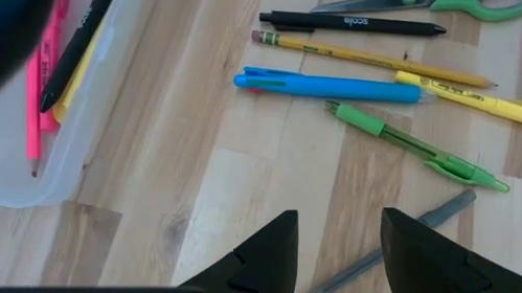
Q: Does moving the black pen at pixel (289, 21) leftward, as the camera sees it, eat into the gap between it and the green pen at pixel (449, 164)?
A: no
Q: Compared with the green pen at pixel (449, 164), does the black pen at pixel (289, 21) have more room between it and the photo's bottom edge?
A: yes
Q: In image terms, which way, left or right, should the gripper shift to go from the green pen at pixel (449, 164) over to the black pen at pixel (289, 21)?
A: left
